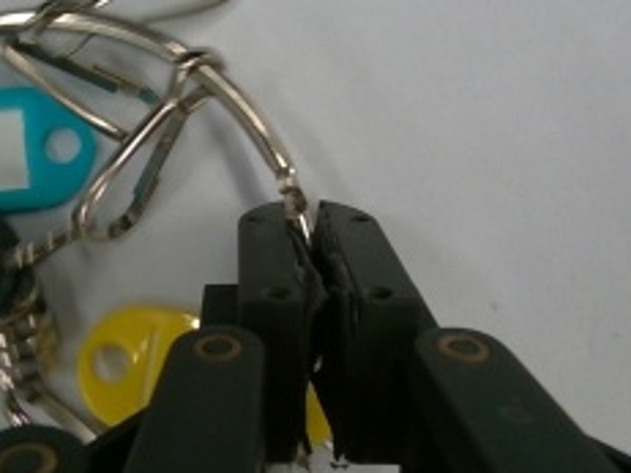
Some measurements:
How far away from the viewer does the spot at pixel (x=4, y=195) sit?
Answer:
I'd estimate 10.3 centimetres.
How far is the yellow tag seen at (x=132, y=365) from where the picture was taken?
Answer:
10.6 centimetres or so.
